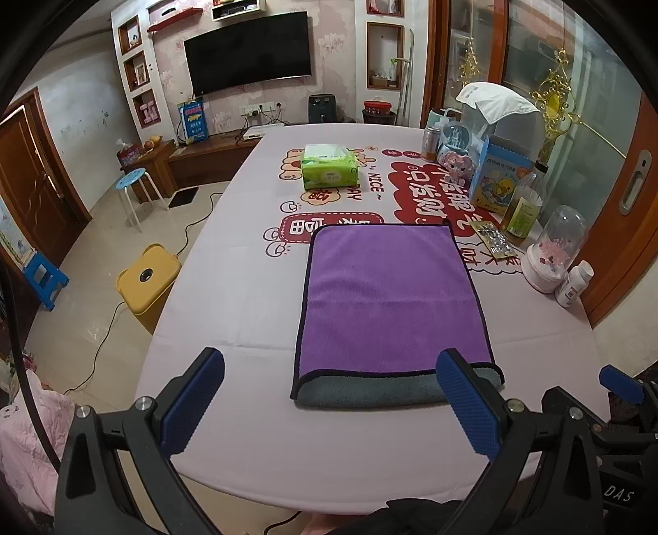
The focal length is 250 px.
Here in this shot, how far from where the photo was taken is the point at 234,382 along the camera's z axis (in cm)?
32.0

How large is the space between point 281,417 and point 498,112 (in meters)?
0.831

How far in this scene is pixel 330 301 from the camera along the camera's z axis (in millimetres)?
394

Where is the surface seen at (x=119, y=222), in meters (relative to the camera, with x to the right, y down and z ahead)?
(-2.180, -0.589, 1.924)

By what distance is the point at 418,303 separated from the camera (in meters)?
0.384

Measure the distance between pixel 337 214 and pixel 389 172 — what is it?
248 mm

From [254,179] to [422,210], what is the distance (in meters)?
0.454

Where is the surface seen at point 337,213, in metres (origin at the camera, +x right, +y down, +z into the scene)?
(0.021, -0.142, 0.537)

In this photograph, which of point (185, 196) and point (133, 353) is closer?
point (133, 353)

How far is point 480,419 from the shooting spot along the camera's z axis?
0.217 ft

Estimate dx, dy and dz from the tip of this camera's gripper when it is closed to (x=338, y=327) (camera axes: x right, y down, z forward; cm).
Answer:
(1.5, 3.6, 23.6)

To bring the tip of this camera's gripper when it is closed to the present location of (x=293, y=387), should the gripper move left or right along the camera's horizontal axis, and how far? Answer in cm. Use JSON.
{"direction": "left", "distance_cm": 4.4}

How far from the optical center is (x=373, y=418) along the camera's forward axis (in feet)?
0.939

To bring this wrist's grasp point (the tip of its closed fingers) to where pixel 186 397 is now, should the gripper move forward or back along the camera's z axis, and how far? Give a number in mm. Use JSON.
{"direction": "back", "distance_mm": 58}

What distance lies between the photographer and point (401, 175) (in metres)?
0.636

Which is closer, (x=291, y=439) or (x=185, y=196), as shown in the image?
(x=291, y=439)

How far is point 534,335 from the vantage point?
33.2cm

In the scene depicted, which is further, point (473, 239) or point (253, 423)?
point (473, 239)

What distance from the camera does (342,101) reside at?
1809 mm

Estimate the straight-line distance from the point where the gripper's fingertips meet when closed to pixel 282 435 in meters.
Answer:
0.227

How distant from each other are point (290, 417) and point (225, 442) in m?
0.099

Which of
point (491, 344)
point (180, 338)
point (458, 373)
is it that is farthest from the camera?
point (180, 338)

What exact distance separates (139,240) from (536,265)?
96.28 inches

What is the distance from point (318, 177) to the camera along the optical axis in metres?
0.572

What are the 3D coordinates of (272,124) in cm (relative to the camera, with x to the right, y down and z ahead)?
(-51.3, -142.7, 198.6)

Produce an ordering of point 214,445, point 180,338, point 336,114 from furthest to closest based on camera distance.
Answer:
1. point 336,114
2. point 180,338
3. point 214,445

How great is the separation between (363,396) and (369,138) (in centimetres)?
83.8
